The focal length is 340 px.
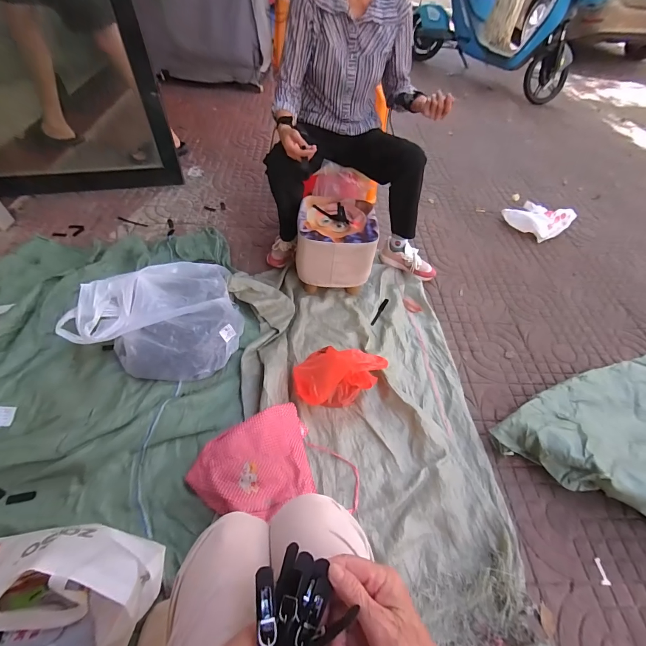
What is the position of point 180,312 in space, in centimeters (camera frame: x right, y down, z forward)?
(-39.6, -2.9, 93.2)

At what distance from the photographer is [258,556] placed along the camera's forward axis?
373 mm

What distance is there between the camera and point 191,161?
5.535 ft

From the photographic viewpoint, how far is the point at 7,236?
125.0 centimetres

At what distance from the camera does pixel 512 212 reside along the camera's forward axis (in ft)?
4.87

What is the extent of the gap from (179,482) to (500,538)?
72.5 cm

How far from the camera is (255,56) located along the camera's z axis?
6.960ft

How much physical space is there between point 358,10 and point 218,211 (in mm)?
846

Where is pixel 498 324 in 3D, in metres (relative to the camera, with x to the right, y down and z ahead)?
(0.602, 0.007, 1.153)

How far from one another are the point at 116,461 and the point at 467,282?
123.3 centimetres

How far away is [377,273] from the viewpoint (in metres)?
1.24

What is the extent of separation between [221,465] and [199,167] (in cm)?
147.5

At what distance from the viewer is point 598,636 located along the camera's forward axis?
2.159 feet

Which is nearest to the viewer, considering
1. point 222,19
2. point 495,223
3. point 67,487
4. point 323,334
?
point 67,487

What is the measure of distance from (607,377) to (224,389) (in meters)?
1.13

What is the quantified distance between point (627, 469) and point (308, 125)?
1.32 metres

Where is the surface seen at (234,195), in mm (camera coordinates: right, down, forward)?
(-402, -580, 1529)

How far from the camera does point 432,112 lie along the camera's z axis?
0.97m

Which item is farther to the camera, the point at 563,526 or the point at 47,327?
the point at 47,327

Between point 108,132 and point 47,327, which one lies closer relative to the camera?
point 47,327

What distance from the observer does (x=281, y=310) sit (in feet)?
3.57

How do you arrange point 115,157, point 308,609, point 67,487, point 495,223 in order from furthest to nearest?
point 115,157 → point 495,223 → point 67,487 → point 308,609

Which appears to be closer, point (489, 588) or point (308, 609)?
point (308, 609)
